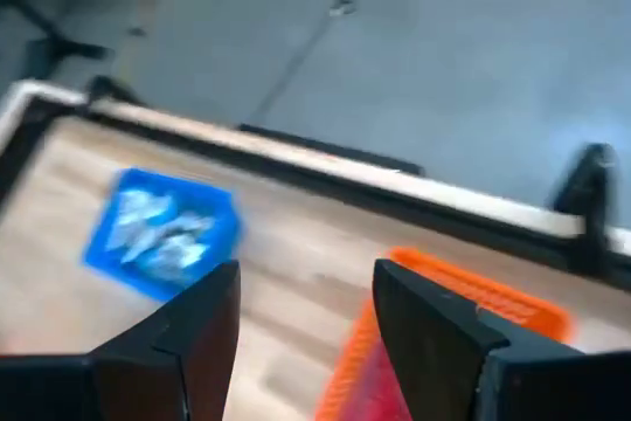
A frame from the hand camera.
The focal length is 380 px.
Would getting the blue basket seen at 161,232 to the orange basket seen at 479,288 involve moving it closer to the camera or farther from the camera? Closer.
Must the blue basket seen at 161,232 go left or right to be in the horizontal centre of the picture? Right.
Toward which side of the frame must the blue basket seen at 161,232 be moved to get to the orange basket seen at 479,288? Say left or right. Right.
